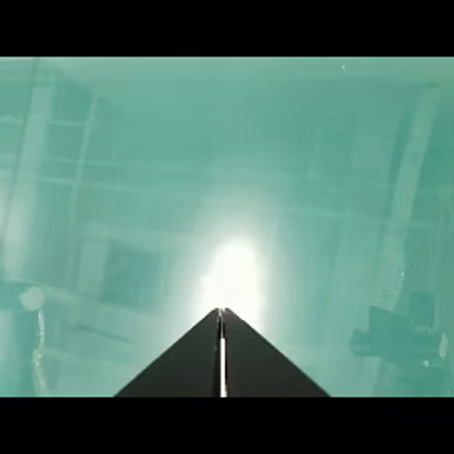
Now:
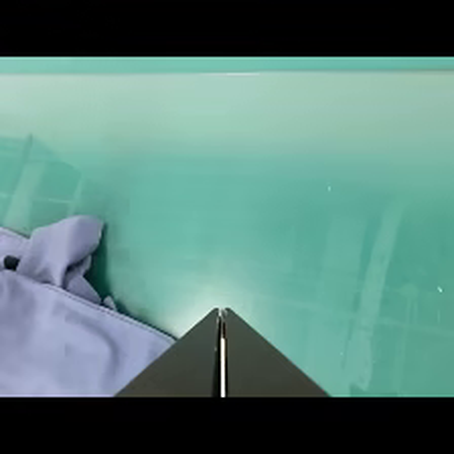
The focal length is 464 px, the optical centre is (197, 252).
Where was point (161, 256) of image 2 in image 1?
[147, 172]
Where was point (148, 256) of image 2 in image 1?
[134, 173]
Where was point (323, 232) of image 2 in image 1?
[334, 125]
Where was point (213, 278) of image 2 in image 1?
[208, 193]
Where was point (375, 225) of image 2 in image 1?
[400, 111]
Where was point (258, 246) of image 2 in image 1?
[257, 150]
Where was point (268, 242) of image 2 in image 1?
[269, 144]
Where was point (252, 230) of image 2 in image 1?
[249, 131]
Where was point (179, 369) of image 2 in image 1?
on the gripper
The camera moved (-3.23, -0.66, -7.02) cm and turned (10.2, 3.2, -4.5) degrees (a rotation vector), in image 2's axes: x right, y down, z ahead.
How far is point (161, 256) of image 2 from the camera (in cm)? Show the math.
Same point in image 1: (147, 172)
Lens distortion: small
With the camera's turn undone = (147, 172) rotated by (-10.2, -3.2, 4.5) degrees = (125, 250)
Shift in x = 125 - 161 = -36 px
Pixels from centre = 125 - 197 = -72 px
Depth = (focal length * move right - pixels from centre * move ahead) / shift = (464 * (-3.23) - (-72) * (-7.02)) / (-36) = (-1498.72 - 505.44) / (-36) = -2004.16 / (-36) = 55.7 cm
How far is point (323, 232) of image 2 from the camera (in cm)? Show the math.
Same point in image 1: (334, 125)
Lens distortion: small
With the camera's turn undone = (334, 125) rotated by (-10.2, -3.2, 4.5) degrees = (309, 221)
Shift in x = 309 - 323 = -14 px
Pixels from centre = 309 - 197 = 112 px
Depth = (focal length * move right - pixels from centre * move ahead) / shift = (464 * (-3.23) - 112 * (-7.02)) / (-14) = (-1498.72 - (-786.24)) / (-14) = -712.48 / (-14) = 50.9 cm
